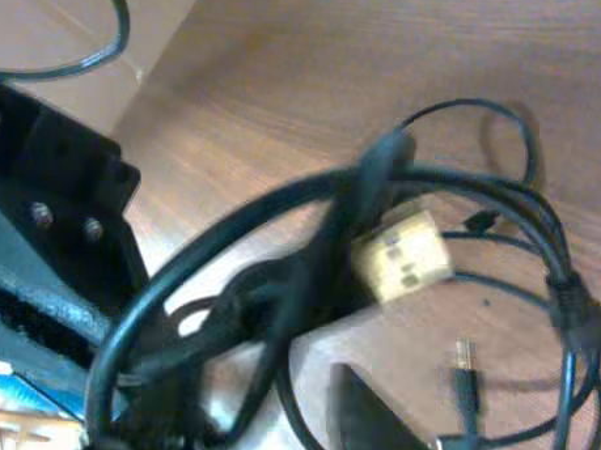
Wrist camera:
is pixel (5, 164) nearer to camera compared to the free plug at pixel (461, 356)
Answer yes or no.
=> yes
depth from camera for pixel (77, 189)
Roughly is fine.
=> 15 cm
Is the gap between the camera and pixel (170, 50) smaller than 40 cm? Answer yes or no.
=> no
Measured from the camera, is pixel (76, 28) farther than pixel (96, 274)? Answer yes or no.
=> yes
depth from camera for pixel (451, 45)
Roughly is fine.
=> 46 cm
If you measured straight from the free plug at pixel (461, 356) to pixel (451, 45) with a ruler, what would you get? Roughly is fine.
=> 32 cm
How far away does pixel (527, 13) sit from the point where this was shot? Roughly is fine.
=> 42 cm
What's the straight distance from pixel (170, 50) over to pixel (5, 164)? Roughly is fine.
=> 88 cm
